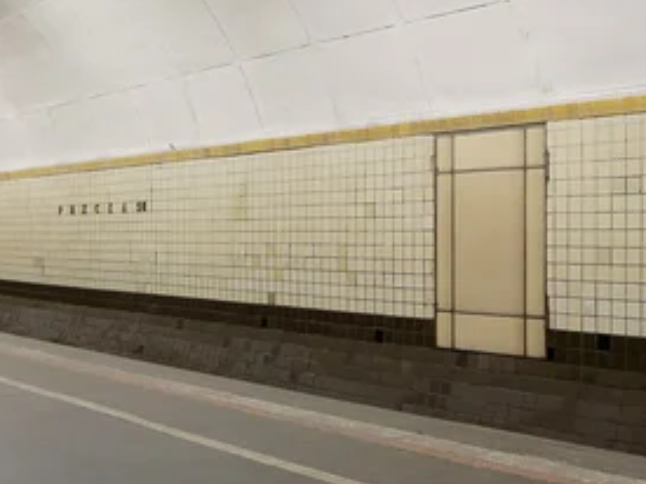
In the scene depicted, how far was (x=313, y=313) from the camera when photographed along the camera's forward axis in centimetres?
825

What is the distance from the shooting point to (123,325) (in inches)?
426

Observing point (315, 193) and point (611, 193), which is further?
point (315, 193)

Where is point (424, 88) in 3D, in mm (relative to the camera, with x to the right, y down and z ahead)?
(771, -1173, 7205)

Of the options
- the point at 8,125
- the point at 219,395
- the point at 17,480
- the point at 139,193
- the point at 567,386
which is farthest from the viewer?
the point at 8,125

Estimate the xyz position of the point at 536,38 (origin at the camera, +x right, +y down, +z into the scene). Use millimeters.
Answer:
(1426, -1355, 6280)

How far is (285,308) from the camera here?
28.1ft

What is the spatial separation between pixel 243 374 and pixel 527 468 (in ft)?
12.9

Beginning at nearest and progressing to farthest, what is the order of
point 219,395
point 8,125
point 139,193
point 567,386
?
point 567,386
point 219,395
point 139,193
point 8,125

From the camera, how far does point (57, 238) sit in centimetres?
1220

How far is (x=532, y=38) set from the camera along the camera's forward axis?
6308 millimetres

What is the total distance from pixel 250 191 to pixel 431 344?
2635mm

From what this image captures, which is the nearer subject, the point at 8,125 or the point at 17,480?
the point at 17,480

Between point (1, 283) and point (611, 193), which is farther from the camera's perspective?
point (1, 283)

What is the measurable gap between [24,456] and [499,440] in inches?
116

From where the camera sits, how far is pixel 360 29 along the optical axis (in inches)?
292

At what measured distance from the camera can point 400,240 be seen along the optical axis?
7.44 metres

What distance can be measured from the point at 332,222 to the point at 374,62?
4.65ft

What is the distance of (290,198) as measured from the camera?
8514 millimetres

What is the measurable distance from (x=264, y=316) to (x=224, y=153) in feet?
5.49

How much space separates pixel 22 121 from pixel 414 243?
706 centimetres

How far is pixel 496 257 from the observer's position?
6690mm

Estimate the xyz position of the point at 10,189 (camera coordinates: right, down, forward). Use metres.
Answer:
(-4.35, -0.74, 13.39)
